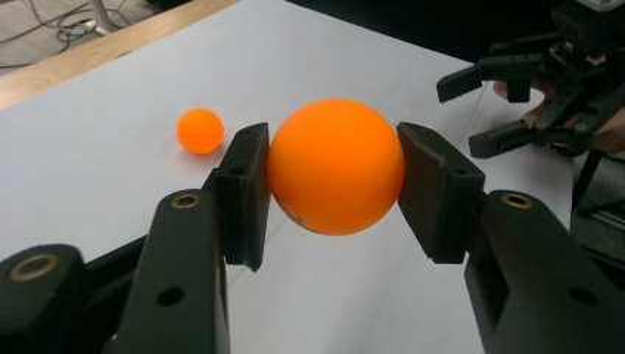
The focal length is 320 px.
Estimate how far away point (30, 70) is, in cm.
39.2
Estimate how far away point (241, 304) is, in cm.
20.4
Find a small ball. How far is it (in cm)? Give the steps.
Position in the image: (199, 132)
Edge pixels: (183, 114), (216, 148)
Apparent span = √((216 - 183)² + (148 - 114)²) = 47 px
Physical span ≈ 3.8 cm
Distance from the camera = focal length · physical span / apparent span = 320 · 3.8 / 47 = 25.9 cm
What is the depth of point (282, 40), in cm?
44.4
